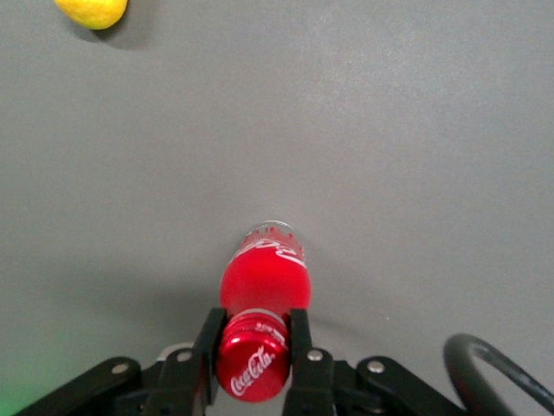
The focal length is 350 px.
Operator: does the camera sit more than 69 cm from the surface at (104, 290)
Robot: no
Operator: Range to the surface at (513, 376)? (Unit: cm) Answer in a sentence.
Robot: From the viewpoint of this photo, the surface at (513, 376) is 29.9 cm away.
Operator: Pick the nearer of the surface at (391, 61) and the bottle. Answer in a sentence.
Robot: Of the two, the surface at (391, 61) and the bottle, the one nearest the camera is the bottle.
